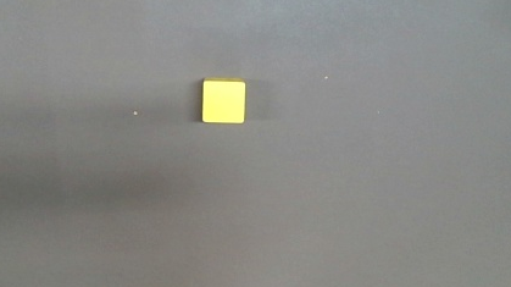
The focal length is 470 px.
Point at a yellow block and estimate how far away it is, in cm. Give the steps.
Pixel: (222, 93)
Opposite edges: (223, 78), (223, 122)
Apparent span = 122 − 78 = 44 px
Actual span ≈ 5.2 cm
Depth = focal length × actual span / apparent span = 470 × 5.2 / 44 = 55.5 cm
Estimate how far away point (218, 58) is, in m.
0.598
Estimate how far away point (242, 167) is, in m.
0.629
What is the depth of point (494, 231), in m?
0.638
